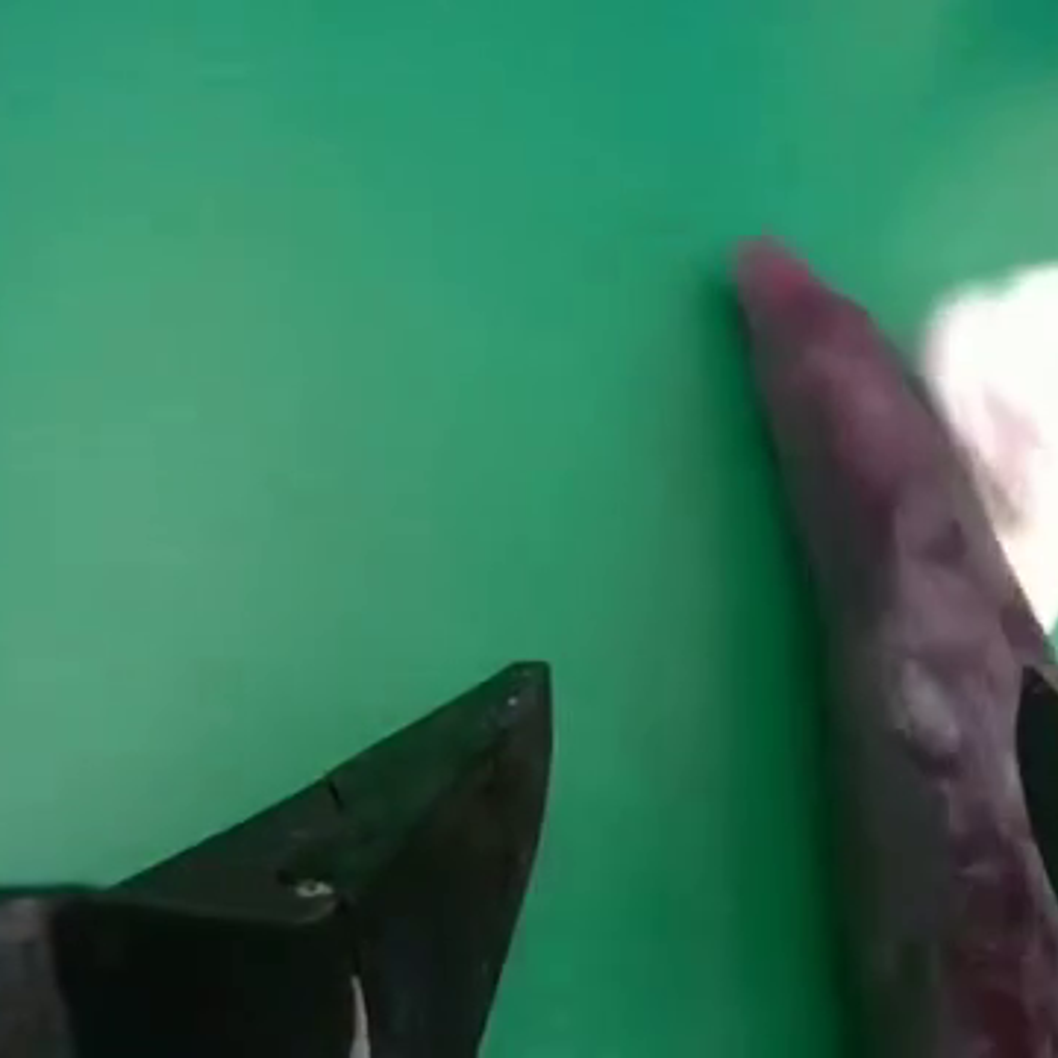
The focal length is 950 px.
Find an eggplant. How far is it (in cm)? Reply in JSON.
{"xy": [971, 983], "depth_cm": 12.0}
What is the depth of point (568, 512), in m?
0.168
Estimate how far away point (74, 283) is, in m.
0.149
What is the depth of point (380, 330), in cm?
16.5
